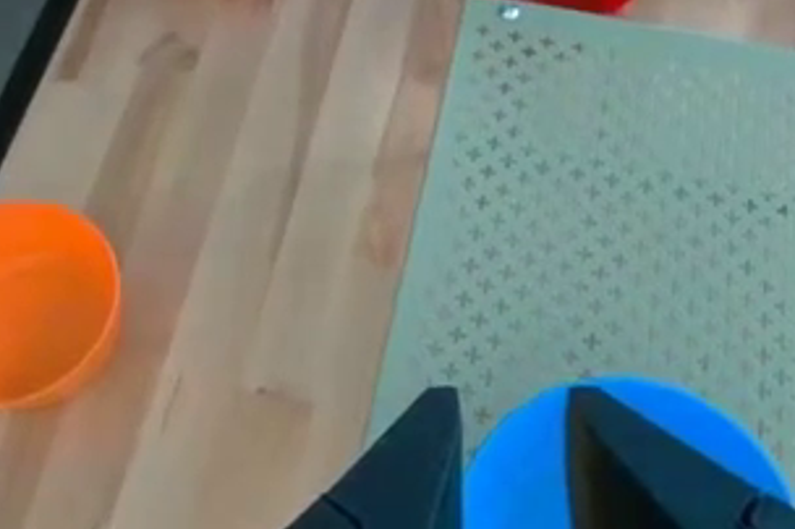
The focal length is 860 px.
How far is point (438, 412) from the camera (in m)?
0.097
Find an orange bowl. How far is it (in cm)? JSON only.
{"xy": [3, 297], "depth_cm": 49.2}
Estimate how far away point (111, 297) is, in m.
0.471
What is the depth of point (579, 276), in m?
0.371
